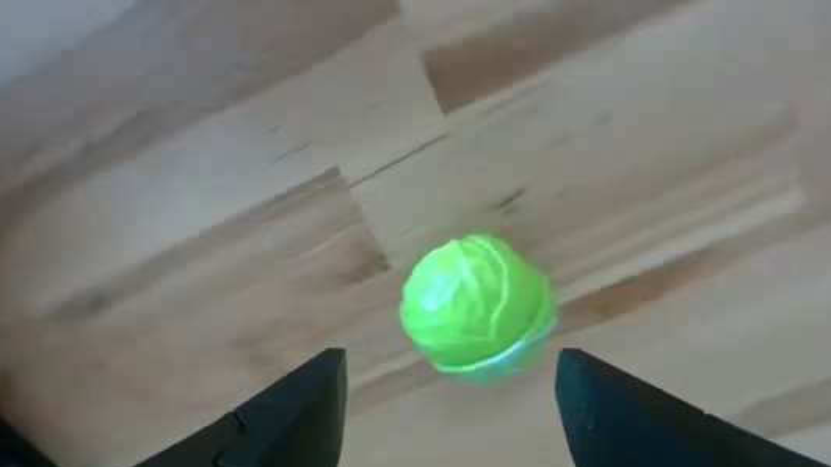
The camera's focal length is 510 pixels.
Along the tool axis, the light green ball sits beyond the tool tip by 2.0 inches.
Measured sideways from the fingers, the position of the light green ball is 0.3 inches to the right.
